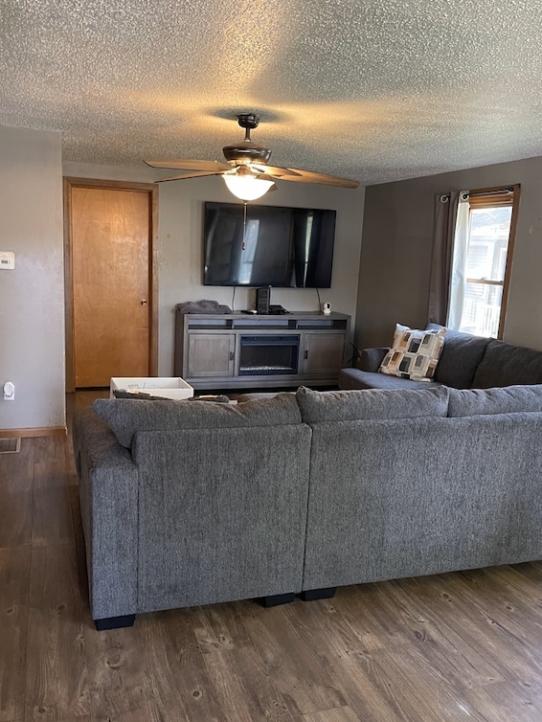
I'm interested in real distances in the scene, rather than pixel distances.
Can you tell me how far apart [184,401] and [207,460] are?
28cm

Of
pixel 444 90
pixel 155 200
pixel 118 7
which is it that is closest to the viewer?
pixel 118 7

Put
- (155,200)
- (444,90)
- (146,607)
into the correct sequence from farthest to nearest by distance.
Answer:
(155,200), (444,90), (146,607)

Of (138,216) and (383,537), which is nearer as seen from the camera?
(383,537)

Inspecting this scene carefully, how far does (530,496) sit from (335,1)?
2232 millimetres

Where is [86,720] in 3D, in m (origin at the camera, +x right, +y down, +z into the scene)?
(-0.58, 1.13, 1.82)

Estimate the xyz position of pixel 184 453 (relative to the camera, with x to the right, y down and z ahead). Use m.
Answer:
(-0.33, 0.36, 2.23)

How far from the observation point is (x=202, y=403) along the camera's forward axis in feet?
7.78

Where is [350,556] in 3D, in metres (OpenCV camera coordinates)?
(0.34, 0.85, 2.52)

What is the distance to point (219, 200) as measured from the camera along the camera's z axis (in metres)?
6.06

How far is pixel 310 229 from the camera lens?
21.0 feet

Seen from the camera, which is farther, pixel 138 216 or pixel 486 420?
pixel 138 216

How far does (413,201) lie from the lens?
5737 millimetres

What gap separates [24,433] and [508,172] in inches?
166

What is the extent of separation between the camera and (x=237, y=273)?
6164mm

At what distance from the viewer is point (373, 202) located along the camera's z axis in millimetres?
6453

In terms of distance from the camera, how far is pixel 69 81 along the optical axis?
277 centimetres

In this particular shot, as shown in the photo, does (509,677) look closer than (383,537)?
Yes

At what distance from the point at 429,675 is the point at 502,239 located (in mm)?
3573

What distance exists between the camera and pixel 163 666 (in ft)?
6.83

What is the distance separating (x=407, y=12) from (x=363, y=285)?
485 cm

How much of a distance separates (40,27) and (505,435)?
2.50 m

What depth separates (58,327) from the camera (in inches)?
169
